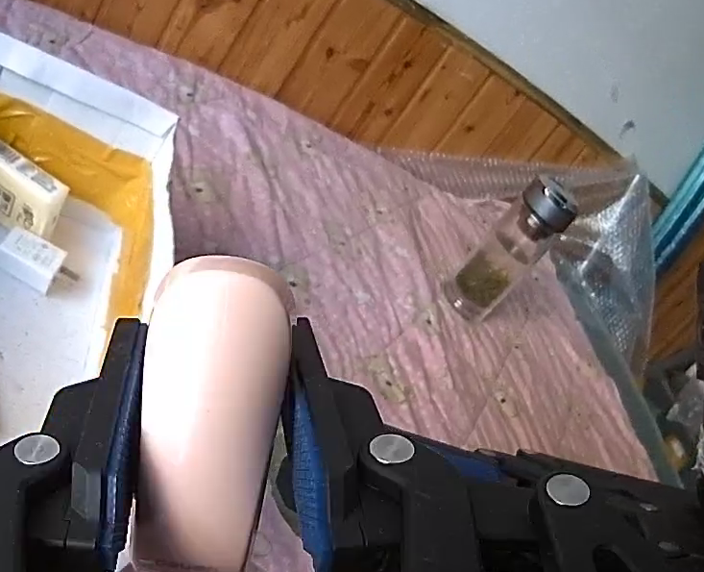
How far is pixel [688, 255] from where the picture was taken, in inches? 53.1 inches
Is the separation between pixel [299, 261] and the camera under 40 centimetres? No
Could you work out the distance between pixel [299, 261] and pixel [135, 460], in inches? 19.3 inches
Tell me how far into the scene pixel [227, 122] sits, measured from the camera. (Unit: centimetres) 67.4 centimetres
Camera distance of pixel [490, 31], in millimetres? 805 millimetres
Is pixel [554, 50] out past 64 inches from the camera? No
